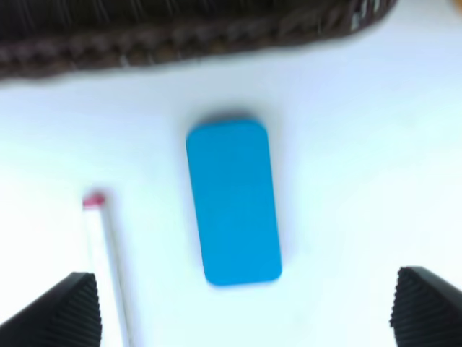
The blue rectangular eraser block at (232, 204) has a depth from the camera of 26 cm.
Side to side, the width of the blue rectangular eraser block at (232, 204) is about 5 cm.
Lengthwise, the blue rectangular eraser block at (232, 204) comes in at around 10 cm.
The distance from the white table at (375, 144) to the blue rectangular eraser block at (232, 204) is 10 cm.
